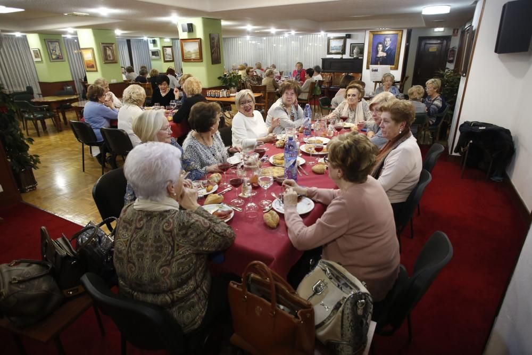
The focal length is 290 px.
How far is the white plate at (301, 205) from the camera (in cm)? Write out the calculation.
Edges: (272, 207), (314, 205)
Physical size ~ 27.0 cm
Apparent size = sqrt((314 - 272)**2 + (207 - 205)**2) = 42 px
Depth = focal length * physical size / apparent size = 290 * 27.0 / 42 = 186.4 cm
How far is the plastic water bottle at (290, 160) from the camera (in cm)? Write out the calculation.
Edges: (290, 135), (290, 179)
Physical size ~ 32.8 cm
Apparent size = 179 - 135 = 44 px
Depth = focal length * physical size / apparent size = 290 * 32.8 / 44 = 216.2 cm
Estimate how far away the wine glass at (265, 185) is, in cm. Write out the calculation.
Edges: (263, 168), (265, 210)
Physical size ~ 27.7 cm
Apparent size = sqrt((265 - 263)**2 + (210 - 168)**2) = 42 px
Depth = focal length * physical size / apparent size = 290 * 27.7 / 42 = 191.3 cm
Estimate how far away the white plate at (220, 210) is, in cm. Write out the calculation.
Edges: (204, 205), (231, 219)
Physical size ~ 18.6 cm
Apparent size = sqrt((231 - 204)**2 + (219 - 205)**2) = 30 px
Depth = focal length * physical size / apparent size = 290 * 18.6 / 30 = 179.8 cm
